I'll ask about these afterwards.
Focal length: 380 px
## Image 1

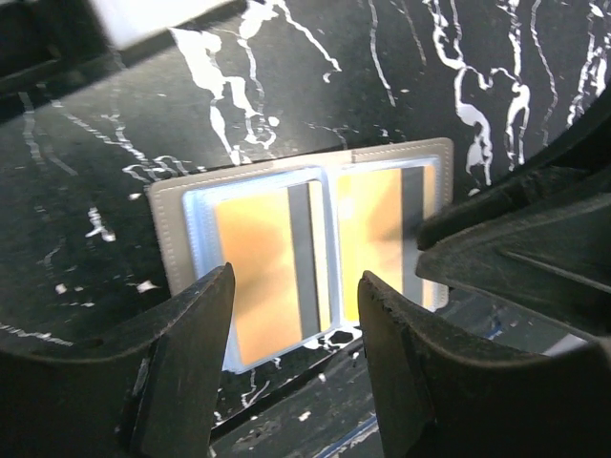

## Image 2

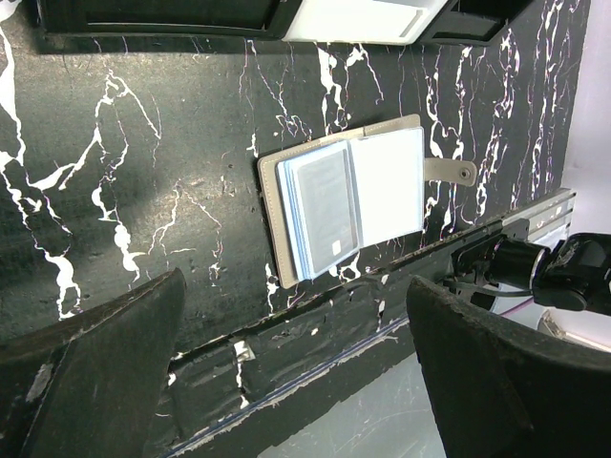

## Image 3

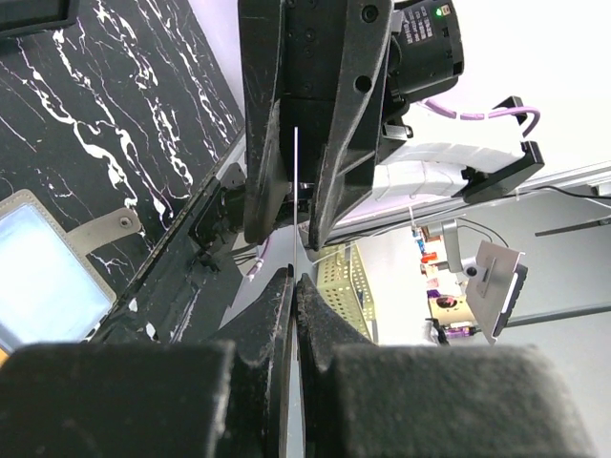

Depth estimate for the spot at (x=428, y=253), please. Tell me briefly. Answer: Measured from the camera, the spot at (x=428, y=253) is 356.8cm away.
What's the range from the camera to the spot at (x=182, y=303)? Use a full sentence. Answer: The range from the camera to the spot at (x=182, y=303) is 40.0cm.
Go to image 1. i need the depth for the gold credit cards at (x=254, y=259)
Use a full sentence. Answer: Looking through the camera, the gold credit cards at (x=254, y=259) are about 18.4cm away.
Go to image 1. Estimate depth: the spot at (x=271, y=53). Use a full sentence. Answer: The camera sees the spot at (x=271, y=53) at a depth of 17.0cm.
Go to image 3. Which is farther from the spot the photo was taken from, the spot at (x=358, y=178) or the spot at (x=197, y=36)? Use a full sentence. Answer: Seen from the camera, of the spot at (x=358, y=178) and the spot at (x=197, y=36) the further one is the spot at (x=197, y=36).
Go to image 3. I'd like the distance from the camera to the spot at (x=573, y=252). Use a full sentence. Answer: By my estimate, the spot at (x=573, y=252) is 318.8cm from the camera.
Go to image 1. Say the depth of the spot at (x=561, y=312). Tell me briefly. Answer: From the lens, the spot at (x=561, y=312) is about 15.4cm away.
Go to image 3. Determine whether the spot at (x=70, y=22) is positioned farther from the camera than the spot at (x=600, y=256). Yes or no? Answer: no
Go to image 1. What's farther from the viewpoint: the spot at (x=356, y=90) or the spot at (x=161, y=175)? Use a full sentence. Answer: Depth comparison of the spot at (x=356, y=90) and the spot at (x=161, y=175): the farther is the spot at (x=356, y=90).
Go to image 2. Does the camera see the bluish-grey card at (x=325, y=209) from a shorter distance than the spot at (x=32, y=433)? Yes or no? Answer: no
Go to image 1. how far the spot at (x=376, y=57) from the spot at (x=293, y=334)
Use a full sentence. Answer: Going straight from the spot at (x=376, y=57) to the spot at (x=293, y=334) covers 15.3cm.
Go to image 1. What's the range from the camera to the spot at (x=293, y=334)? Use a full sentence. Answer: The z-distance from the camera to the spot at (x=293, y=334) is 20.5cm.
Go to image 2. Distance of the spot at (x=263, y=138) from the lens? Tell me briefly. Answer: The depth of the spot at (x=263, y=138) is 25.6cm.
